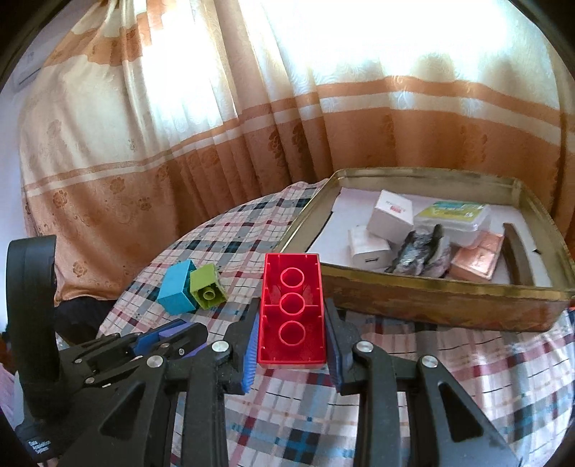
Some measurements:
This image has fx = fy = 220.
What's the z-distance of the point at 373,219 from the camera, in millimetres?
199 mm
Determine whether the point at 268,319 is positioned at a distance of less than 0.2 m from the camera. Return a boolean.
true
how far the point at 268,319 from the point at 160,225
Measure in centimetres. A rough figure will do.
117 cm
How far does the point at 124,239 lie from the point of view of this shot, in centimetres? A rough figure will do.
85 cm
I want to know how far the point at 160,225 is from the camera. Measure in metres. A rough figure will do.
1.04 m
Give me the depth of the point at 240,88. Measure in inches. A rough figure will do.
18 in
